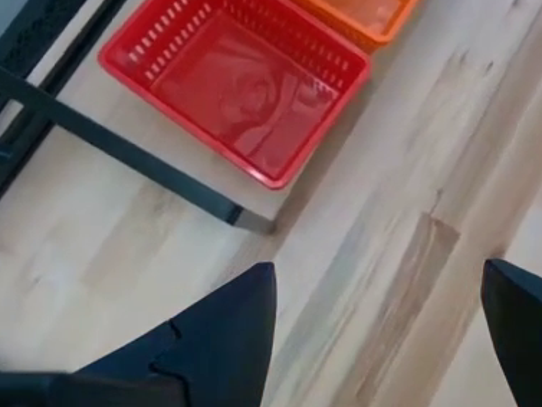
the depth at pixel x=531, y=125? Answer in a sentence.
I'd estimate 41.0 centimeters.
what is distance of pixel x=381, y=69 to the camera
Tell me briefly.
Roughly 42.9 centimeters from the viewpoint.
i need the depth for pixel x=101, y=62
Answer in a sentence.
It's roughly 33.2 centimeters from the lens.
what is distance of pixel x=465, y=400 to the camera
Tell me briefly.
About 37.5 centimeters.
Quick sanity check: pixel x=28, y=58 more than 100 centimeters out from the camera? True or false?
false
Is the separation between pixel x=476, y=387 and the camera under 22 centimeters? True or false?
false
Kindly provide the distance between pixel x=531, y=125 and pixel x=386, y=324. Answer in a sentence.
That's roughly 23.1 centimeters.
